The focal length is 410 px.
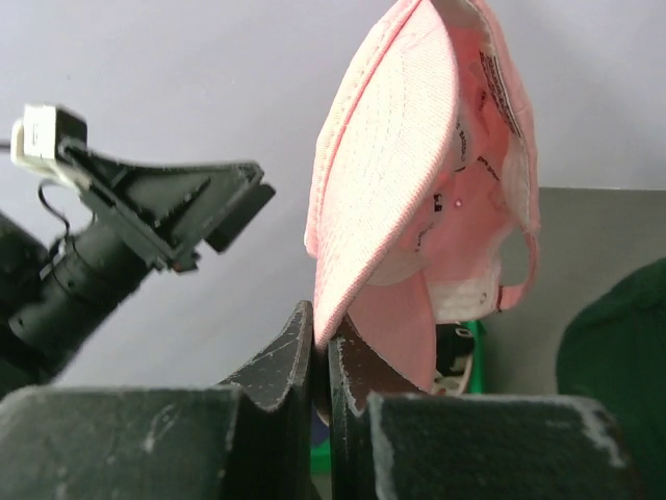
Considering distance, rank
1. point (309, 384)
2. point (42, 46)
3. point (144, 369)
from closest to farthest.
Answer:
point (309, 384) → point (42, 46) → point (144, 369)

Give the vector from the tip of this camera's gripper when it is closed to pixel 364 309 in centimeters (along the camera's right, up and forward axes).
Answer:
(1.7, -0.3, 1.6)

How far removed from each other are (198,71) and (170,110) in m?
0.08

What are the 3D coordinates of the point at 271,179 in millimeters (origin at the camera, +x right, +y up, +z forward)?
(-110, 132, 729)

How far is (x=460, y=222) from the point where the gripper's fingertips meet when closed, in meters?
0.09

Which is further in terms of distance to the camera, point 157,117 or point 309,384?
point 157,117

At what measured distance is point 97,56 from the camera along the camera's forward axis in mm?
593

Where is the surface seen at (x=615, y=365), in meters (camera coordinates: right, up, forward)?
(0.164, -0.065, 0.234)

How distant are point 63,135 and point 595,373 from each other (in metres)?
0.39

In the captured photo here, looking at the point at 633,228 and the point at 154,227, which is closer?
the point at 154,227

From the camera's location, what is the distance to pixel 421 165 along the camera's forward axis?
98 millimetres

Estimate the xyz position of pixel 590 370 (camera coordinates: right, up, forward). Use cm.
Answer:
(15.7, -7.1, 24.6)

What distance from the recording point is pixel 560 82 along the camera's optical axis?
26.17 inches

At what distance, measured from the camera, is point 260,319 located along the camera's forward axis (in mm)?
771

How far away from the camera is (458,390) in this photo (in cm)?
49.6

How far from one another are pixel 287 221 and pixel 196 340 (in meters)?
0.27

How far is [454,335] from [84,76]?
2.076 ft

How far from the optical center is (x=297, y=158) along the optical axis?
2.429 ft

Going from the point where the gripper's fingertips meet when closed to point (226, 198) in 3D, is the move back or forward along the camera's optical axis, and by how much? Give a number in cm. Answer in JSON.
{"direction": "forward", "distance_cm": 12.0}

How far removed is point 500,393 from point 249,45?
652mm

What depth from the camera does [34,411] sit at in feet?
0.11

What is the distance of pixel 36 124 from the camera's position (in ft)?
0.93

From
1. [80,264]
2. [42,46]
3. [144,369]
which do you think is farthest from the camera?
[144,369]

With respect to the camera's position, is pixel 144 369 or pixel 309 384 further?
pixel 144 369

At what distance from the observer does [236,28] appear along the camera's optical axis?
0.66 metres

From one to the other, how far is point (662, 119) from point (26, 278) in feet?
2.54

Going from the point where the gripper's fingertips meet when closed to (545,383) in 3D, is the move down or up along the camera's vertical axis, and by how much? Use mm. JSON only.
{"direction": "down", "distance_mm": 141}
